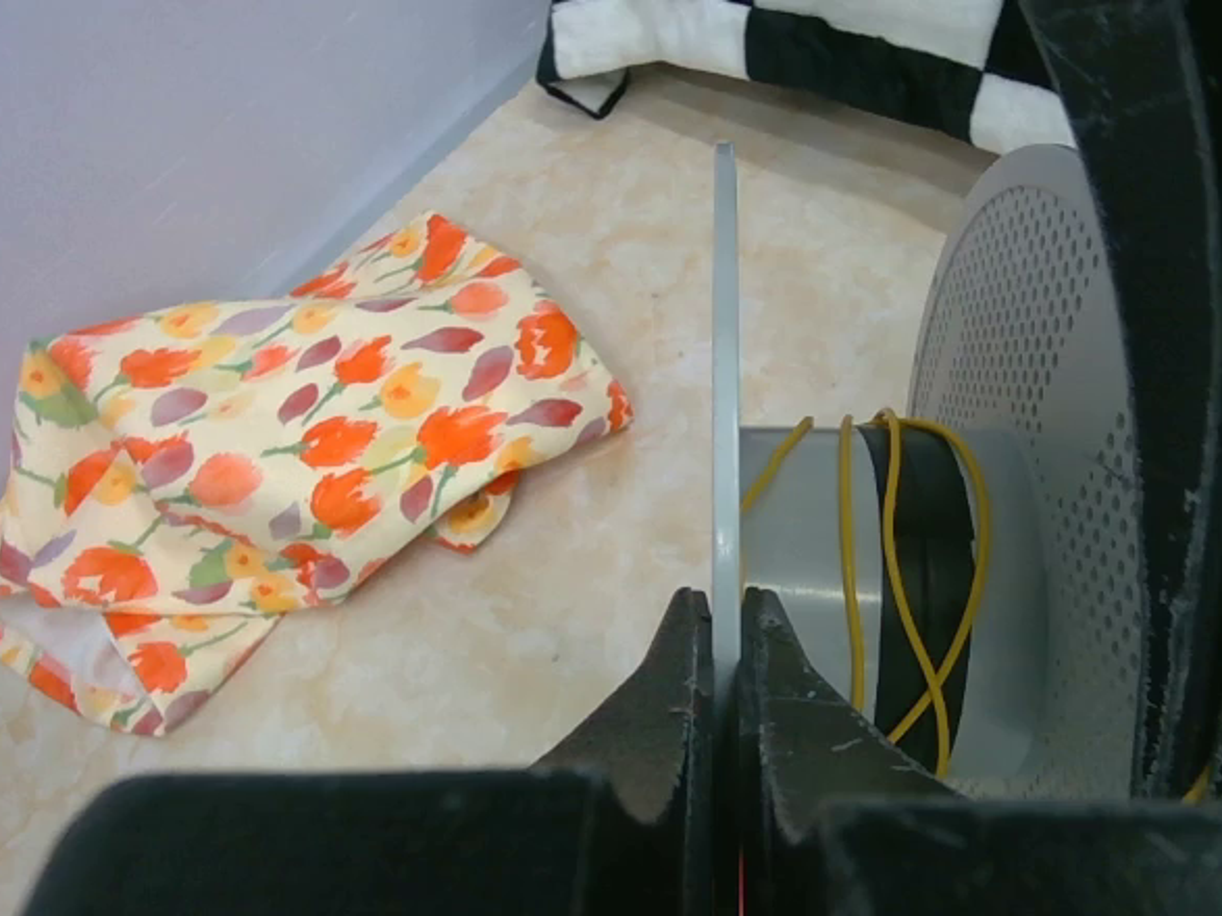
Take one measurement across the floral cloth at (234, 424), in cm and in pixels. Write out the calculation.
True span: about 17.7 cm
Endpoints: (166, 311), (339, 597)
Apparent span = sqrt((339 - 166)^2 + (597 - 311)^2) = 334 px
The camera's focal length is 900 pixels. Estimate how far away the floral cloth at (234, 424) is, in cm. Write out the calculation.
Distance = focal length * true span / apparent span = 900 * 17.7 / 334 = 47.7 cm
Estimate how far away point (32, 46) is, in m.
0.437
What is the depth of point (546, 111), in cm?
62.9
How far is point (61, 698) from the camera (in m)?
0.468
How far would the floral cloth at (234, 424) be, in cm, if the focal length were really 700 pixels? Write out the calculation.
Distance = focal length * true span / apparent span = 700 * 17.7 / 334 = 37.1 cm
